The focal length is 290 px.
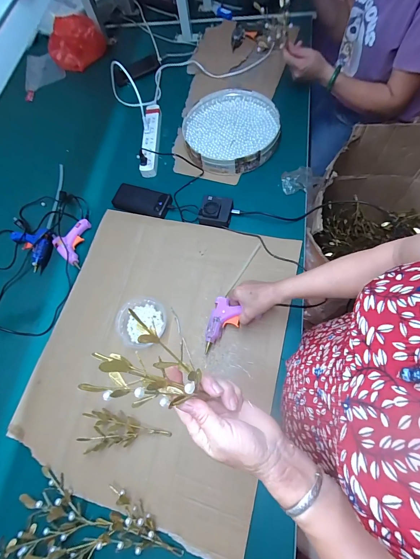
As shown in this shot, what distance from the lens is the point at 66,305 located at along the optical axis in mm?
698

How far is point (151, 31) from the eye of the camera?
1267 millimetres

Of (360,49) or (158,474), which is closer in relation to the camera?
(158,474)

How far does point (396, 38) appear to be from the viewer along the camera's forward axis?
0.712 metres

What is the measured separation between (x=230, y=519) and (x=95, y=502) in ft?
0.834

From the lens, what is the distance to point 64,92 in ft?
3.714

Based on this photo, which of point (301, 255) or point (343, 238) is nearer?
point (301, 255)

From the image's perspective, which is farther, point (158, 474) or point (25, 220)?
point (25, 220)

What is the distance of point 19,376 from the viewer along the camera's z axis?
67.4cm

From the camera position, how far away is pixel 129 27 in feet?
4.282

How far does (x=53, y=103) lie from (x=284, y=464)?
1.375m

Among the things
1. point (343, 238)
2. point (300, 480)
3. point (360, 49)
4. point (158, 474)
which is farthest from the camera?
point (343, 238)

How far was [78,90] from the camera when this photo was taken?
111.7cm

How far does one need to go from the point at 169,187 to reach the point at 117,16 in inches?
44.52

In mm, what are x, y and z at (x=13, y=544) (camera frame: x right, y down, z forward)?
(-340, 460, 496)

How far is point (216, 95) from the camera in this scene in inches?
35.73

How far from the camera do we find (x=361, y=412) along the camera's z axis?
24.0cm

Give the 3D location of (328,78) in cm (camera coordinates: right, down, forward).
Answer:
(33.3, -56.6, 80.8)

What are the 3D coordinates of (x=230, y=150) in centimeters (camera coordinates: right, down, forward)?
(5.6, -36.5, 80.8)

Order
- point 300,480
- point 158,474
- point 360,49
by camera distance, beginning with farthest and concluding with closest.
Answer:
point 360,49
point 158,474
point 300,480

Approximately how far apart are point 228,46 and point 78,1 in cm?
79.3

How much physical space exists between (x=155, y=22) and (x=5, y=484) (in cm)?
172.3

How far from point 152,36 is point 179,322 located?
1.315 meters
